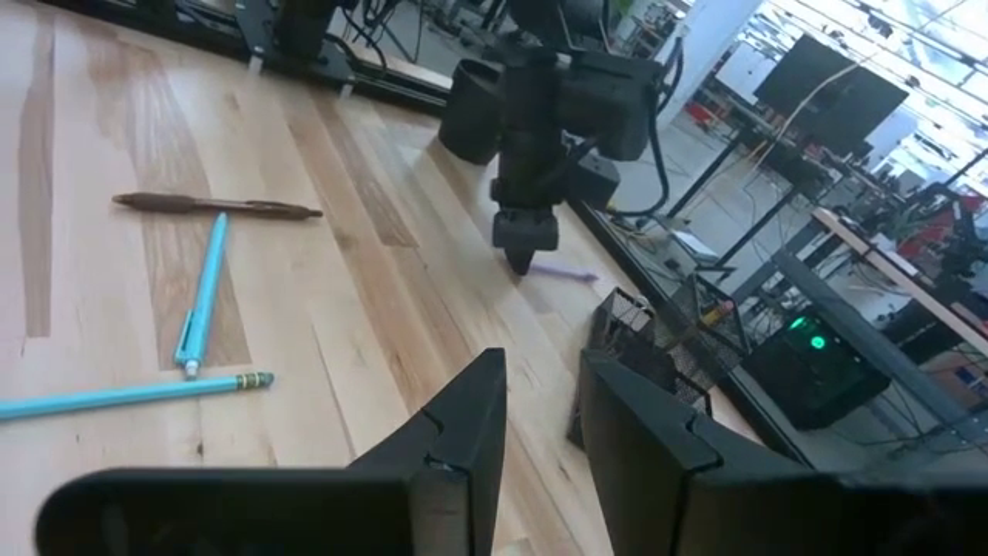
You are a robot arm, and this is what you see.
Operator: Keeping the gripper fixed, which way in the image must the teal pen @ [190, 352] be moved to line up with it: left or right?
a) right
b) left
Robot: a
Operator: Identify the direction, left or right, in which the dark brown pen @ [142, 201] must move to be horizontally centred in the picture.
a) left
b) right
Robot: b
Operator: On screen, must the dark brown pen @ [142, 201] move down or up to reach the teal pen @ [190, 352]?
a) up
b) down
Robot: b
